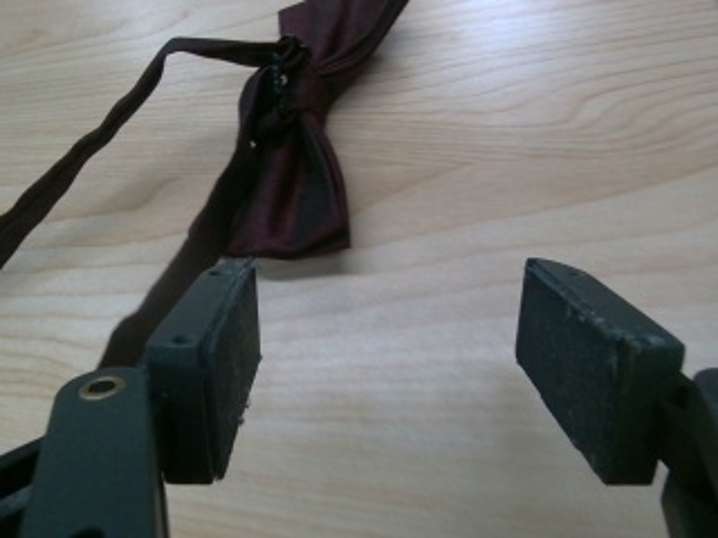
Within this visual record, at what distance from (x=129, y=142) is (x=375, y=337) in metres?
0.134

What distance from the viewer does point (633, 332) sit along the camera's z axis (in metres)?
0.071

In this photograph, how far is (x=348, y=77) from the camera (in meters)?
0.184

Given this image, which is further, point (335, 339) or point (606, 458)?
point (335, 339)

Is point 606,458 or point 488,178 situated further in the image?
point 488,178

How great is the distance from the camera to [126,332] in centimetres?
15.3

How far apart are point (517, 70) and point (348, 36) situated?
62 millimetres

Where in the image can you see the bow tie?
(306, 169)

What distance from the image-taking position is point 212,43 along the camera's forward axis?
0.203 metres

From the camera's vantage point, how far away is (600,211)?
14.8 centimetres

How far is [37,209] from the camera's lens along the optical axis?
19.1 centimetres

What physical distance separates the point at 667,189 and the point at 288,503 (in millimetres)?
142

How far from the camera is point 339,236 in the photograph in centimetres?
14.5

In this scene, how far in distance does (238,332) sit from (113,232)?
0.392 feet

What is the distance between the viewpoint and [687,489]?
0.066m

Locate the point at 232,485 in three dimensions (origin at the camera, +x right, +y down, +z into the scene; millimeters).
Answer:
(-35, 60, 134)

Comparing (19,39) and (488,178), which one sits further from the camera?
(19,39)

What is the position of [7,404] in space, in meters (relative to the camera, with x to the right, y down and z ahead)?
(-0.115, 0.044, 0.157)
